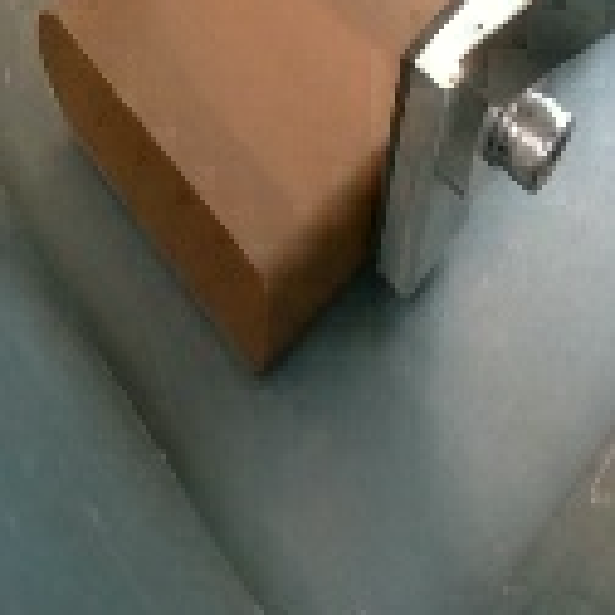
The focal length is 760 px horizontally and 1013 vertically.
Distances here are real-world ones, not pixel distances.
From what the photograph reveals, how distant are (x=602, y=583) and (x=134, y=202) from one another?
87mm

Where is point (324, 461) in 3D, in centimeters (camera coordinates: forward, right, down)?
(12.9, 0.3, 1.9)

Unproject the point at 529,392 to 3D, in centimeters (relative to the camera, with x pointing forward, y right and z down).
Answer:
(13.9, 3.9, 1.1)

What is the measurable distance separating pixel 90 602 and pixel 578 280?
0.334 ft

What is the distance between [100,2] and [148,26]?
0.034 ft

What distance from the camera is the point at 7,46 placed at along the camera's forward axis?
154mm

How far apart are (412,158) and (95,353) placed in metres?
0.056

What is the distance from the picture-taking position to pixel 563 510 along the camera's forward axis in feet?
0.397

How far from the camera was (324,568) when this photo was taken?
0.122 meters

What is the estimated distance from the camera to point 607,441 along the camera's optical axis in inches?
5.38

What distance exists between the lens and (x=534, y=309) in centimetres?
14.5

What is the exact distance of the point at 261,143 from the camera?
0.125 m

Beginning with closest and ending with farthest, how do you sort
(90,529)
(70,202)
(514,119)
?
(90,529)
(514,119)
(70,202)

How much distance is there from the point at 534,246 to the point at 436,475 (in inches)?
1.68

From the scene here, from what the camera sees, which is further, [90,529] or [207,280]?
[207,280]

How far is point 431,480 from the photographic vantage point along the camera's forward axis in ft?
0.427

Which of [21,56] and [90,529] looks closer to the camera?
[90,529]

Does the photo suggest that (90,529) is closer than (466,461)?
Yes

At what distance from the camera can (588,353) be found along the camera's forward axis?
143 millimetres

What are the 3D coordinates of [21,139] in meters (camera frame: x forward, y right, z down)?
(0.146, -0.057, -0.025)

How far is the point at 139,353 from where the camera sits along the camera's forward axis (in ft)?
0.433

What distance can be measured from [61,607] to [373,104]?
8.0 cm

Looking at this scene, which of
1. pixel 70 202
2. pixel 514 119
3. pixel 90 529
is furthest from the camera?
pixel 70 202
